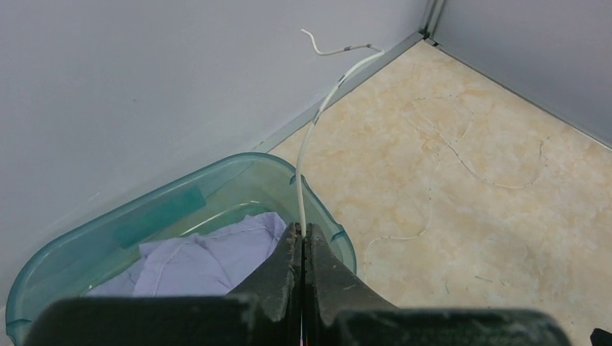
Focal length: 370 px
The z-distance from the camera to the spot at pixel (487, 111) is 694 mm.
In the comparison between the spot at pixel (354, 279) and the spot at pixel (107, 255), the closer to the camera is the spot at pixel (354, 279).
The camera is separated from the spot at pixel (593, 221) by 570 mm.
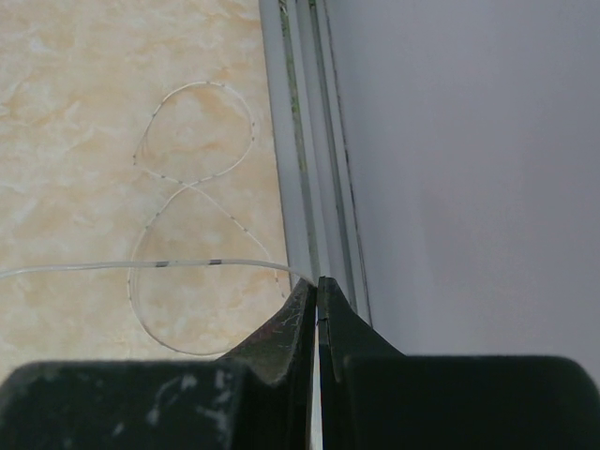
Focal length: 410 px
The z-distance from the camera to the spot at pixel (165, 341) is 355 mm.
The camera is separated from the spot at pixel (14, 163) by 362 mm.
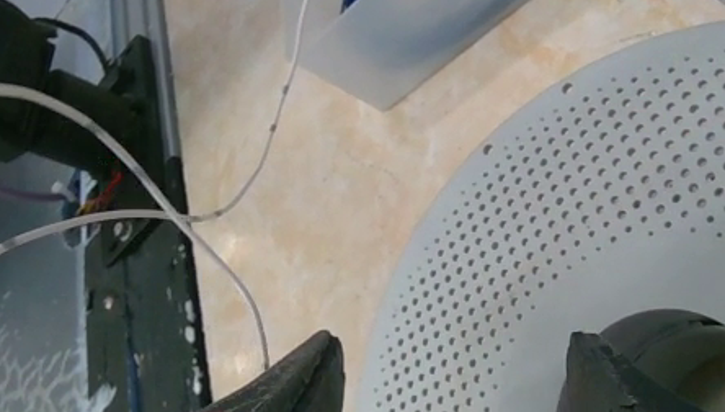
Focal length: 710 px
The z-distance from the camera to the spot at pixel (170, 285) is 470 mm.
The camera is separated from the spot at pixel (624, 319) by 160 mm.
